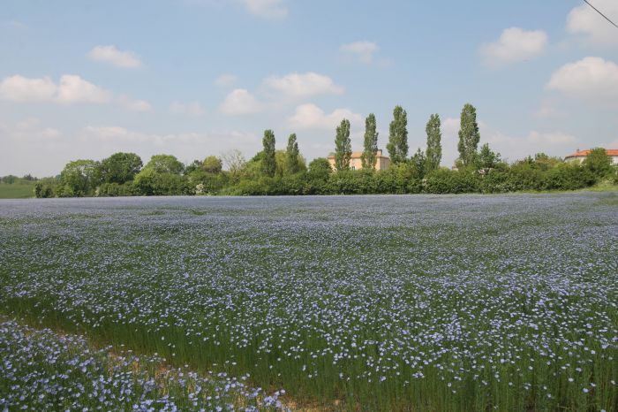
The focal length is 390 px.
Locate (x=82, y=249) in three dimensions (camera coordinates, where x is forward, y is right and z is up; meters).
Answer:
(16.75, -9.62, -1.86)

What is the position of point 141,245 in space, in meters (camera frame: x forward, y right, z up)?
(17.91, -7.59, -1.78)

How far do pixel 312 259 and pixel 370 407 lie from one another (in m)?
8.75

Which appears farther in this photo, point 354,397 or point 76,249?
point 76,249

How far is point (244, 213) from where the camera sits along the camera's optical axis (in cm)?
3659

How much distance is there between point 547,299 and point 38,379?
8.63 m

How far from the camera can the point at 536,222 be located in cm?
2367

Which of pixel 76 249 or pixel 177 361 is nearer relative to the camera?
pixel 177 361

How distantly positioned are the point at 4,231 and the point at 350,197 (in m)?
52.6

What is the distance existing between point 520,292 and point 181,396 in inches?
294

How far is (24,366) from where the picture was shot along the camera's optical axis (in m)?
5.66

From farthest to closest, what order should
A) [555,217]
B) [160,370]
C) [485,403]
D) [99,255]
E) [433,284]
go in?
[555,217]
[99,255]
[433,284]
[160,370]
[485,403]

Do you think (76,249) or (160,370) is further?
(76,249)

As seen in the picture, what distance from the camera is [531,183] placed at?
243 ft

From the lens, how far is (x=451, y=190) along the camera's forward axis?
79125 mm

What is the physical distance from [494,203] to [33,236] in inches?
1618

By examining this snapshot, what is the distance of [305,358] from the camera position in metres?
6.17

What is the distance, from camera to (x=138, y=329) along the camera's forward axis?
7.69m

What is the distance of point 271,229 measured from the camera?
23297 millimetres

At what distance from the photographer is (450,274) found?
431 inches

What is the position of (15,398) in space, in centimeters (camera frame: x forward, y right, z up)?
(471, -350, -229)

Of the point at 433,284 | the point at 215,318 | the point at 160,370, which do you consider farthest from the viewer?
the point at 433,284

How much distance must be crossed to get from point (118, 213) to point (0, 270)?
90.3ft
